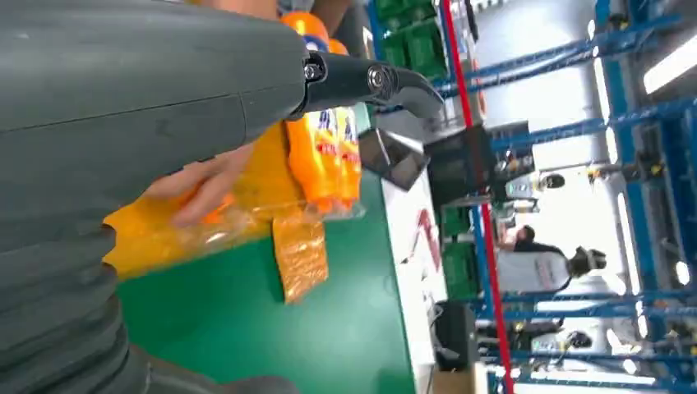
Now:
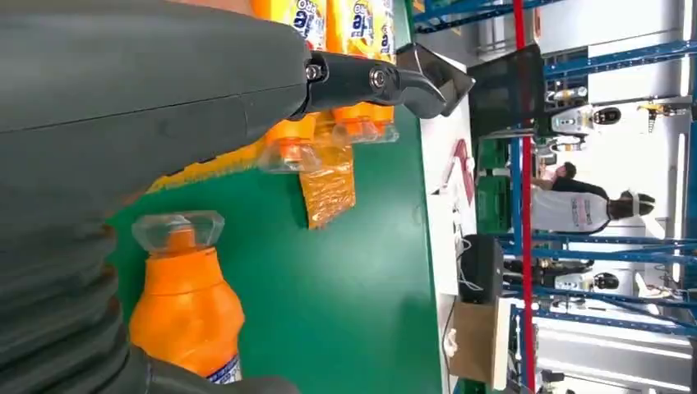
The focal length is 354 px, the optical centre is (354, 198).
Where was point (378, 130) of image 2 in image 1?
[346, 207]
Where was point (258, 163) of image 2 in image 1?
[237, 245]
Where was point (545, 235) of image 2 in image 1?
[514, 297]
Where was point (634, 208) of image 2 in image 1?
[590, 264]
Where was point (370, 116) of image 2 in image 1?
[338, 194]
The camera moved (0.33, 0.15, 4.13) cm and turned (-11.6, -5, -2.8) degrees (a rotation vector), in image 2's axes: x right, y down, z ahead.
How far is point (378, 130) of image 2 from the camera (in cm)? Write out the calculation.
Match in image 1: (346, 207)
Lens distortion: small
Corrected for the turn = (346, 207) rotated by (11.6, 5, 2.8) degrees = (378, 135)
Shift in y = 135 − 130 = 5 px, too small to triangulate
Depth by eye ≈ 48.3 cm
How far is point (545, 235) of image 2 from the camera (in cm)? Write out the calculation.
Match in image 1: (514, 297)
Lens distortion: small
Corrected for the turn = (514, 297) rotated by (11.6, 5, 2.8) degrees = (542, 234)
Shift in x = 542 − 545 = -3 px, too small to triangulate
Depth by eye ≈ 226.3 cm
